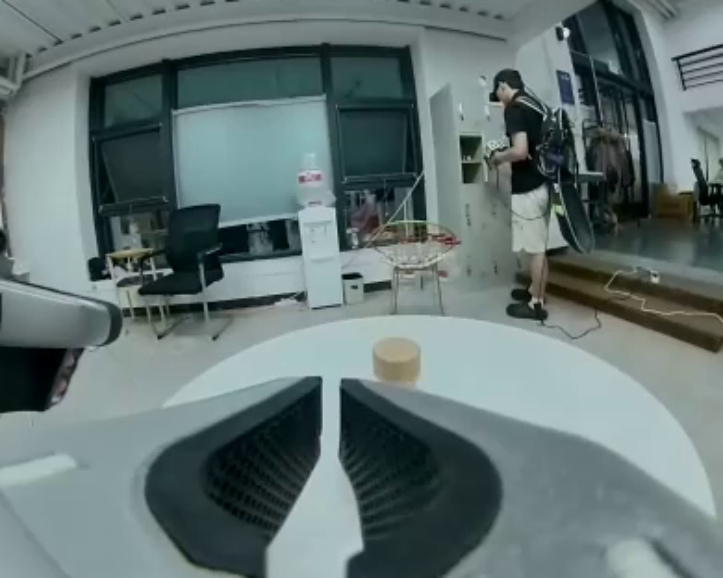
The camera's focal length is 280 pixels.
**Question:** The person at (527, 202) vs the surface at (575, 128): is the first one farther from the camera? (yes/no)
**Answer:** No.

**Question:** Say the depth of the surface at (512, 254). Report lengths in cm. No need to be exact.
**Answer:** Close to 253cm.

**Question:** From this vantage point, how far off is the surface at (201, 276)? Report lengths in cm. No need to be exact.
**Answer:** I'd say 172cm.

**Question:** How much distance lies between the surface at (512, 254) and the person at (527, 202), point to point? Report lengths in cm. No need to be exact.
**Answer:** Straight line: 92cm.

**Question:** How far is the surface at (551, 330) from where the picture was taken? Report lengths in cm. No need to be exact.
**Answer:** It's 169cm away.

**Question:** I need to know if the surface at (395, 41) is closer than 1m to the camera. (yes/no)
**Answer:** No.

